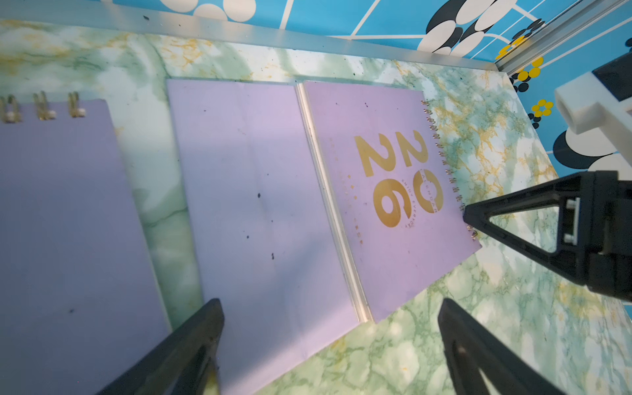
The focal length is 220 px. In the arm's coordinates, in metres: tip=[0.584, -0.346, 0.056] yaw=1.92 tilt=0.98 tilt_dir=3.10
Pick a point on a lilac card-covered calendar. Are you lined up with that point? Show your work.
Lilac card-covered calendar: pixel (328, 225)
Going straight down, the gripper lands at: (298, 305)
Gap right in the picture ≈ 0.018 m
Gap up in the picture ≈ 0.043 m
Picture right, in the arm's axes = (cos(yaw), sin(yaw)) = (cos(1.92), sin(1.92)) = (-0.342, 0.940)
Picture up, in the arm's axes = (-sin(yaw), cos(yaw)) = (-0.940, -0.342)
Move = gap right * picture right + gap up * picture up = 0.018 * (-0.342, 0.940) + 0.043 * (-0.940, -0.342) = (-0.047, 0.002) m
Target = tip + move = (0.584, -0.346) + (-0.047, 0.002) = (0.537, -0.344) m
Length of the move = sqrt((-0.047)^2 + 0.002^2) = 0.047 m
Lined up (within 0.02 m)? 0.047 >= 0.02, so no
